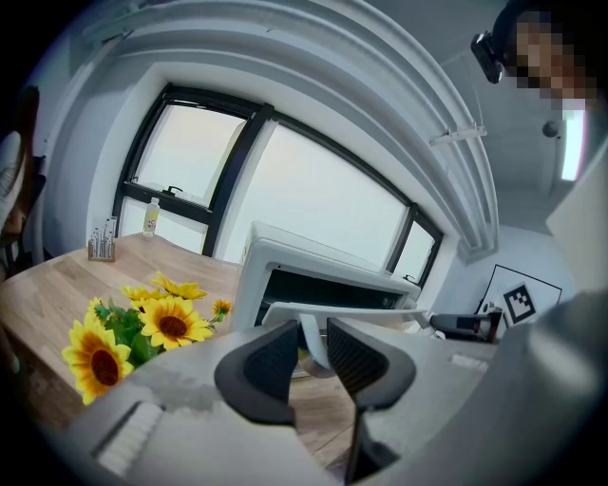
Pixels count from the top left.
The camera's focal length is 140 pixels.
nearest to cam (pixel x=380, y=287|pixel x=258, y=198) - Pixel x=380, y=287.
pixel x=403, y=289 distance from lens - 27.0 centimeters.
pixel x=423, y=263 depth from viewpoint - 164.9 centimeters.
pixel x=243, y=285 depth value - 14.6 centimeters.
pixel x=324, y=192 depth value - 109.8 centimeters.
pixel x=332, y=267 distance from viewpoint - 18.0 centimeters.
